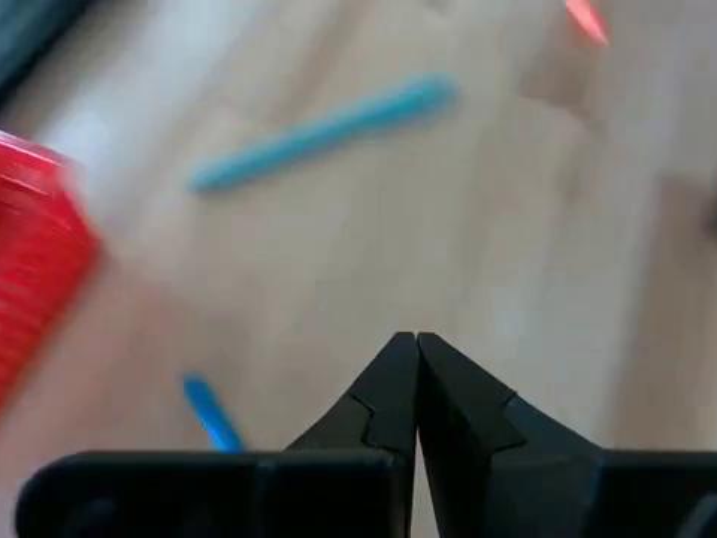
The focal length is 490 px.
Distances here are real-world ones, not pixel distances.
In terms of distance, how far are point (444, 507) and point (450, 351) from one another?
0.027 meters

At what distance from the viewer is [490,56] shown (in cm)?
27.2

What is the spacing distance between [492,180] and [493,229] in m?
0.028

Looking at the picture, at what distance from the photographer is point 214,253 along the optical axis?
0.231 metres

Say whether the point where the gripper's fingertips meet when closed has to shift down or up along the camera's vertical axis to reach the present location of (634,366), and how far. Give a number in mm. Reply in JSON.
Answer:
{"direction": "down", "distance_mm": 22}

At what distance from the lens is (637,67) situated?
26.4cm

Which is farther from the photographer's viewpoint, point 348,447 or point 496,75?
point 496,75

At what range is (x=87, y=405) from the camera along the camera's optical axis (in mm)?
206

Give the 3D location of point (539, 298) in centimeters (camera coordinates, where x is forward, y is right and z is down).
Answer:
(21.4, 8.2, 1.3)

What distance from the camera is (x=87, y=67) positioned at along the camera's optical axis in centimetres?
28.1

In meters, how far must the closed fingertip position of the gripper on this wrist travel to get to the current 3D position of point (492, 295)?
0.117

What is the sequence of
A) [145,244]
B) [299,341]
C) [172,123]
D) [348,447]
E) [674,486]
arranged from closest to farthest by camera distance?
[674,486] < [348,447] < [299,341] < [145,244] < [172,123]

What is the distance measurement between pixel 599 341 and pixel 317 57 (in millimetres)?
211

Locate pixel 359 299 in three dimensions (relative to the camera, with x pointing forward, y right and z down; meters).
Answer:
(0.218, 0.001, 0.014)

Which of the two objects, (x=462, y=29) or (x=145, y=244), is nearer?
(x=145, y=244)

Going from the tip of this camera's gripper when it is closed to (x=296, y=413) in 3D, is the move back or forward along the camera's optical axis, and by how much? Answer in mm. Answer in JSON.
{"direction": "forward", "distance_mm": 92}

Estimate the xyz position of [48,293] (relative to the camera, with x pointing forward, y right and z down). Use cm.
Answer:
(21.1, -13.2, 1.1)

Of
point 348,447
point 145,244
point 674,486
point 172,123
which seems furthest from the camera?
point 172,123

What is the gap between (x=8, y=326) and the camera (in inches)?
7.73

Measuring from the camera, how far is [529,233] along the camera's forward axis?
22.7cm

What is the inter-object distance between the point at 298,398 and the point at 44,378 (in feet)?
0.361

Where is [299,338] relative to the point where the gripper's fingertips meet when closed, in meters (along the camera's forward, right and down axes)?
(0.104, -0.040, 0.010)

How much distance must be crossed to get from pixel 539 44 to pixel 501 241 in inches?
5.17

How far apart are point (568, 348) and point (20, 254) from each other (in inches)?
8.88

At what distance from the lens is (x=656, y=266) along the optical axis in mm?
217

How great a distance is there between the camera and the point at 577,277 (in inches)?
8.56

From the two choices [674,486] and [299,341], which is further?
[299,341]
